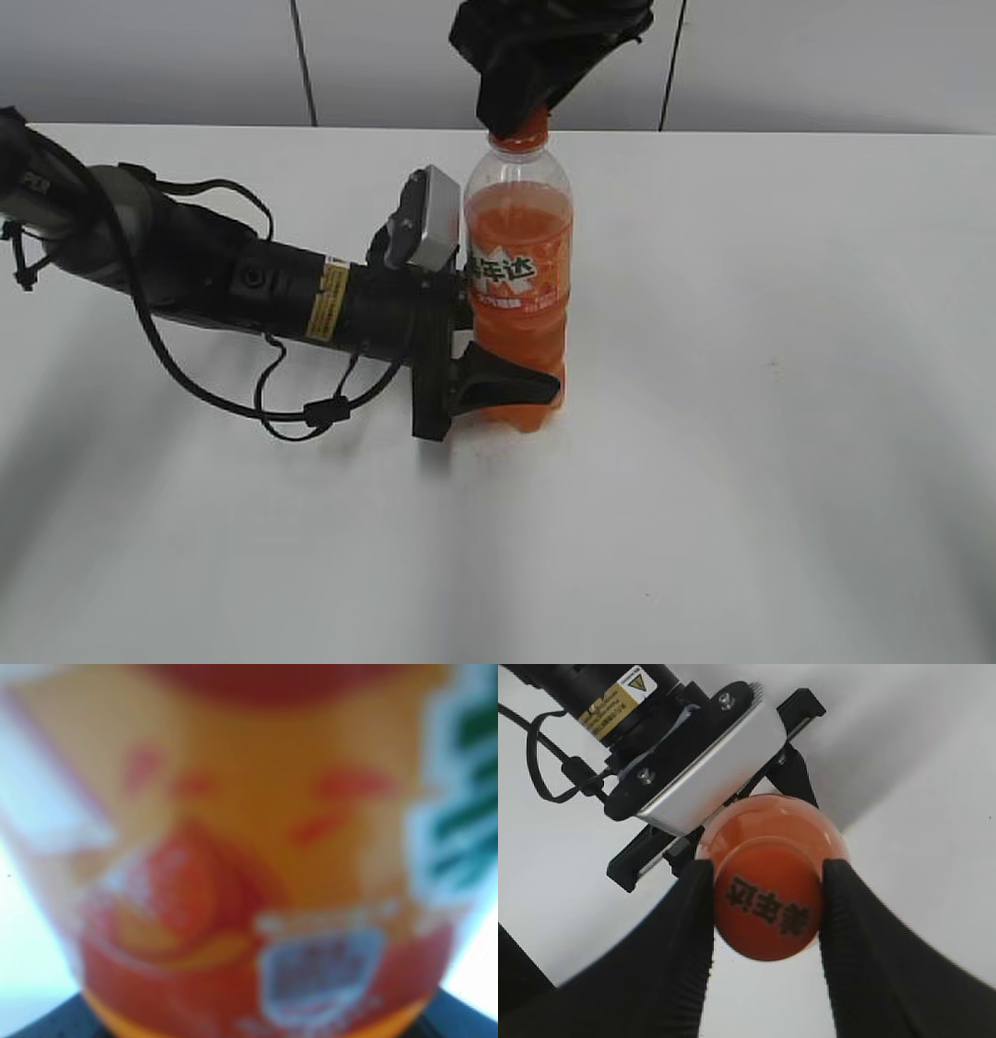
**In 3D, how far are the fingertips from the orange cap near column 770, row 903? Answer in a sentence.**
I estimate 0.4 inches.

